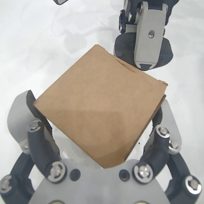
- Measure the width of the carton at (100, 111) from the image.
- Approximately 8.1 centimeters.
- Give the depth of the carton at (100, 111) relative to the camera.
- It's roughly 9.0 centimeters from the lens.
